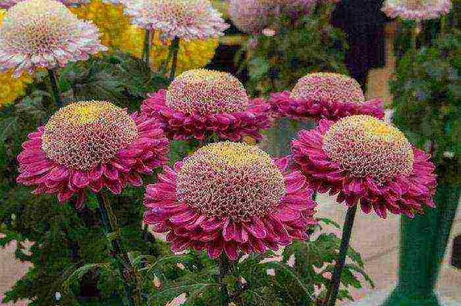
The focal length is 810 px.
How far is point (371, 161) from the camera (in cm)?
46.6
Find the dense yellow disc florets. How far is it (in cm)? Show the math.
Location: (230, 181)
Endpoints: (178, 177), (284, 185)
Size in the image = √((284 - 178)² + (185 - 177)²) = 106 px
Real size ≈ 5.8 cm
Depth = focal length × real size / size in the image = 810 × 5.8 / 106 = 44.3 cm
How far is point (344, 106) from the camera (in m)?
0.546
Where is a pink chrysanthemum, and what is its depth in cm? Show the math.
Location: (230, 201)
Endpoints: (144, 201), (314, 202)
Size in the image = √((314 - 144)² + (202 - 201)²) = 170 px
Real size ≈ 9.2 cm
Depth = focal length × real size / size in the image = 810 × 9.2 / 170 = 43.8 cm
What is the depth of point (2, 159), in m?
0.563
